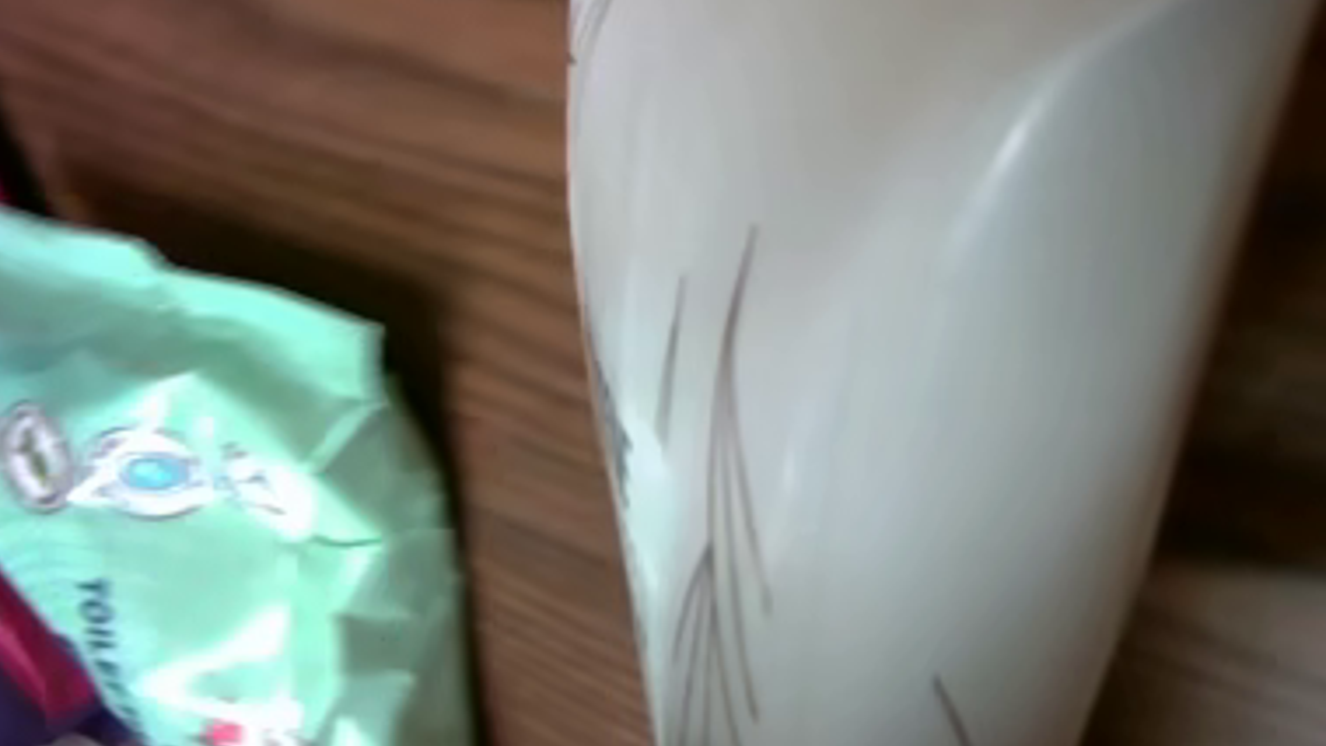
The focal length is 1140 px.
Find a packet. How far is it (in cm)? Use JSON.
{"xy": [194, 492], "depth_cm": 13.8}
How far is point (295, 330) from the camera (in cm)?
13.0
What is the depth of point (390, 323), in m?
0.143
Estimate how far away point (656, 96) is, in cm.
6.6
